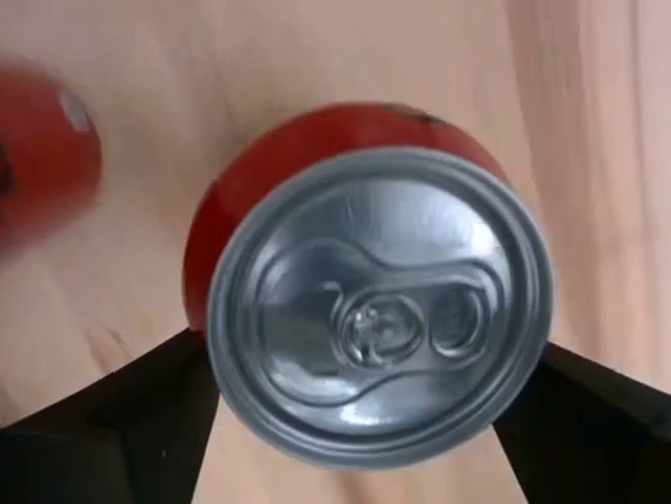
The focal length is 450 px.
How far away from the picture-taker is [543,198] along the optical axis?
0.673ft

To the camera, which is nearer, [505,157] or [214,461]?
[505,157]

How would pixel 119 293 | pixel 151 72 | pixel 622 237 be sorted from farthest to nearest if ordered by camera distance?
pixel 622 237 > pixel 119 293 > pixel 151 72

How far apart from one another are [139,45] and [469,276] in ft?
0.489

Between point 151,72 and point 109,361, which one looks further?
point 109,361

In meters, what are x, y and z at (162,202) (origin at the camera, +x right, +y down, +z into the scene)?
(-0.070, -0.020, 0.179)

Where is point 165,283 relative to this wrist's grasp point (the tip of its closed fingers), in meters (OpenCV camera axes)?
(-0.077, -0.006, 0.079)

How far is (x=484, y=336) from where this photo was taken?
80 mm

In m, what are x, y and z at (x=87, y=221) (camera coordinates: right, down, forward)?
(-0.100, -0.012, 0.176)

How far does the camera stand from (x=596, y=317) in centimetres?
22.9

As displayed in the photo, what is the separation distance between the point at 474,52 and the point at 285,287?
5.88 inches

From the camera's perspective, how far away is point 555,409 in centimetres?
7.7

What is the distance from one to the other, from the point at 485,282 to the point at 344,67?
125 millimetres

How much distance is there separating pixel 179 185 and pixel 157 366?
0.383ft

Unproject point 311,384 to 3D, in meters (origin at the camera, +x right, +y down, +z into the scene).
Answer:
(-0.004, 0.023, 0.080)

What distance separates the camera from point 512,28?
0.181 meters

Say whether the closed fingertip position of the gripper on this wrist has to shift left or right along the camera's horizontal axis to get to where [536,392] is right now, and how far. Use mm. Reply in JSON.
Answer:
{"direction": "right", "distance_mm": 32}

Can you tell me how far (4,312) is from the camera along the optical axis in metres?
0.181

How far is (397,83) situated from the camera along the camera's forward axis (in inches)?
7.09

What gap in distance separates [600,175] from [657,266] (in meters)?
0.060

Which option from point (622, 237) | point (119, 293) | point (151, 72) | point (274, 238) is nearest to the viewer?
point (274, 238)

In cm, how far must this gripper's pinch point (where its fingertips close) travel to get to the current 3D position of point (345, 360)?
3.0

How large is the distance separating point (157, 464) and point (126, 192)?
0.437 feet

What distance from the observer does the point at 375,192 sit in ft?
0.237

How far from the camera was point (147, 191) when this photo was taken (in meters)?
0.176

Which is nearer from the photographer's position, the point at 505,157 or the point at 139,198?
the point at 139,198

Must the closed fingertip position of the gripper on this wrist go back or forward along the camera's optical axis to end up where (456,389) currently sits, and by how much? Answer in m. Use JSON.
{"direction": "back", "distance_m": 0.027}
